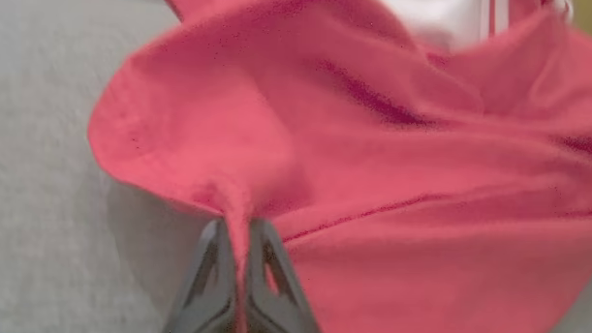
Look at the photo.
Say the depth of the point at (287, 134). Answer in a sentence.
That's 15.9 centimeters.
From where this photo was taken, how far away is the point at (220, 87)? Tell me briefly.
16.2 centimeters or so.
Tell which is farther away: the point at (165, 147) or the point at (341, 88). Answer in a sentence.
The point at (341, 88) sits farther back.
Check whether the point at (121, 261) lies at a greater depth than the point at (530, 165). True or false?
False
Length of the straight line joining the point at (287, 134) and the point at (530, 165)? Tell me briefly.
approx 9.7 centimeters
how about the point at (402, 238), is it farther than 8.2 centimeters from the camera
True or false?
True
